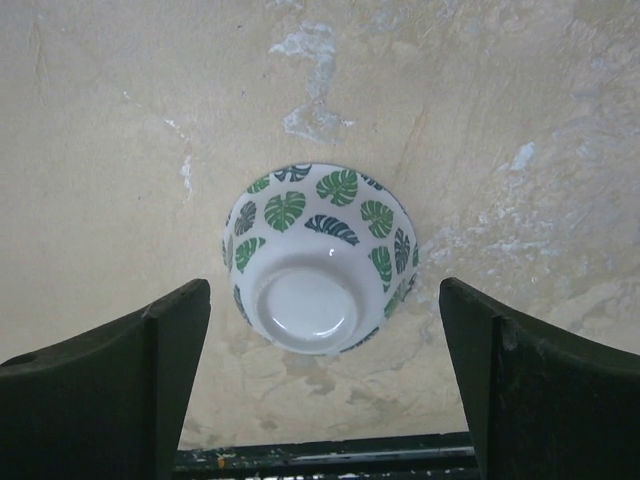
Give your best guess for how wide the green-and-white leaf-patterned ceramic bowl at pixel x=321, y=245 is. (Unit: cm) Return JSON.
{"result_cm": 10.9}
